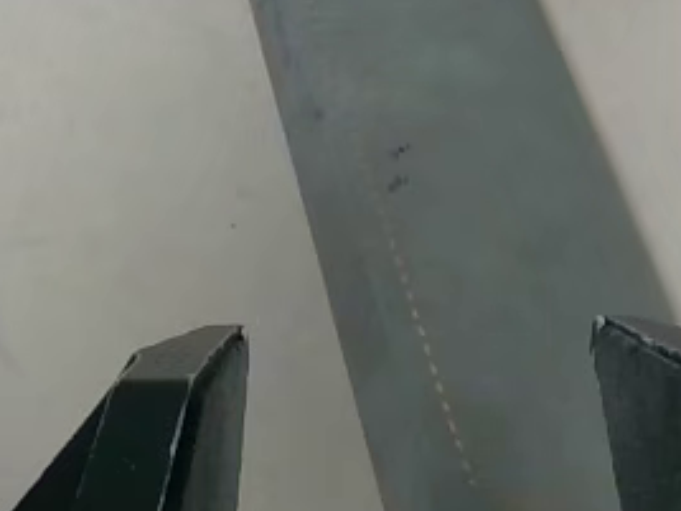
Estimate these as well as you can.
Camera-wise, the spot at pixel (293, 130) or the spot at pixel (489, 494), which is closer?
=> the spot at pixel (489, 494)
More than 100 mm between the camera and the spot at pixel (445, 24)? (yes/no)
=> yes
ok so the spot at pixel (679, 344) and the spot at pixel (654, 209), which one is further away from the camera in this shot
=> the spot at pixel (654, 209)
What's the distance from my viewpoint to the spot at pixel (623, 291)?
=> 188 mm
Where along the depth axis is the spot at pixel (329, 311), counting from the camera?
=> 195 mm
what's the real distance the spot at pixel (329, 311) to the spot at pixel (654, 209)
=> 71 mm
